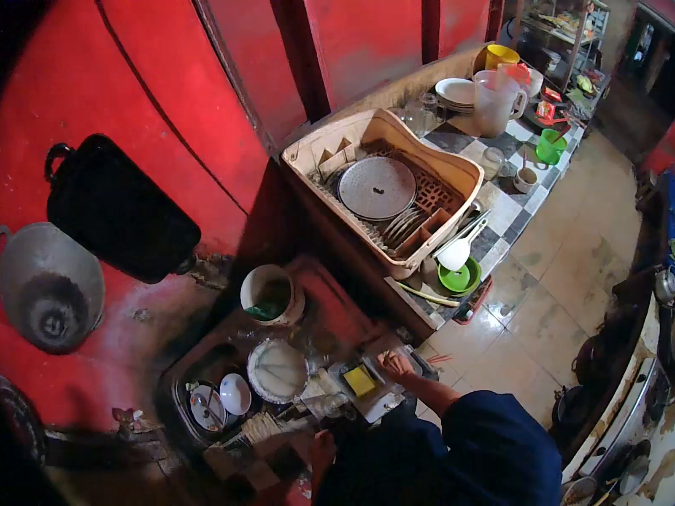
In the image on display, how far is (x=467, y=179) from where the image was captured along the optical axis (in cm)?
58.4

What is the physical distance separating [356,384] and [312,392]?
162 mm

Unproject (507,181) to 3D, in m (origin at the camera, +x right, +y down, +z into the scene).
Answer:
(0.524, -0.222, 0.662)

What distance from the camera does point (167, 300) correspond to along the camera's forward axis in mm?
745

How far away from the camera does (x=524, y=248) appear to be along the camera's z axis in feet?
4.209

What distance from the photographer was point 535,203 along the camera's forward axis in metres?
0.619

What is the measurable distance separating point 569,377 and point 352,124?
177.5 centimetres

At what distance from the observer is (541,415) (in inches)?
35.81

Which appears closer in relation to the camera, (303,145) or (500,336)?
(303,145)

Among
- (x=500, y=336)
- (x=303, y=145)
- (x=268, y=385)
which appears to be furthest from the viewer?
(x=500, y=336)

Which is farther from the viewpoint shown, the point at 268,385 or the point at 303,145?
the point at 268,385

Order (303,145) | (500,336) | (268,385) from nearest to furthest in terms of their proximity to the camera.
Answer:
(303,145), (268,385), (500,336)

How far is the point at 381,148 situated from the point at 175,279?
793 mm

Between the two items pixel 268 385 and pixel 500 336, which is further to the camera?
pixel 500 336

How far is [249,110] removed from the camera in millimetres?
590

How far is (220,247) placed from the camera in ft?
2.566

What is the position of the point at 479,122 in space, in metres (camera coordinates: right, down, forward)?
(0.486, -0.459, 0.728)

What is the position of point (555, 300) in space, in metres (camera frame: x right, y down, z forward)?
(1.391, 0.332, 1.223)

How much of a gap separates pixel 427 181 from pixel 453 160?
11.4 centimetres

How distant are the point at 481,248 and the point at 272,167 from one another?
675mm

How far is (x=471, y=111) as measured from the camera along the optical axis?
726 millimetres

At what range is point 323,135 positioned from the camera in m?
0.691

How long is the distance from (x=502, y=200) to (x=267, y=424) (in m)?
1.056
